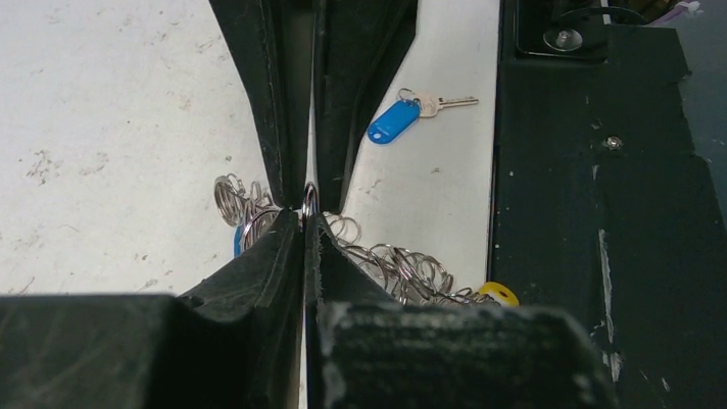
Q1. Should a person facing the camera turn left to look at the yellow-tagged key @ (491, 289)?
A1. yes

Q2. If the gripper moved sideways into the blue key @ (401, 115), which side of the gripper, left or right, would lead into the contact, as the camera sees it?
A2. right

